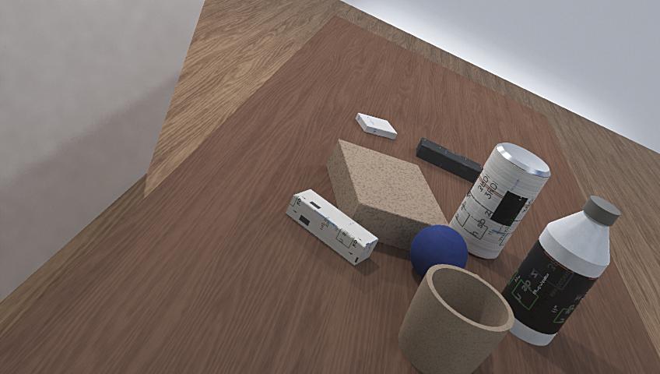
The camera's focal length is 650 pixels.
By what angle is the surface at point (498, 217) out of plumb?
0 degrees

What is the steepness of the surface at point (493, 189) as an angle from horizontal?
90 degrees

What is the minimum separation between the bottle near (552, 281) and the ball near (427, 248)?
47 millimeters

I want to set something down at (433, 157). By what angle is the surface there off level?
90 degrees

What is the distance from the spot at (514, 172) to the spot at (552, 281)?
135 millimeters

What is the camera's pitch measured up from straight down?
65 degrees

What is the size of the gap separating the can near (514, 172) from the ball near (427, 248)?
68 millimeters

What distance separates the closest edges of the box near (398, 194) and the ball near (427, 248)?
9 millimeters

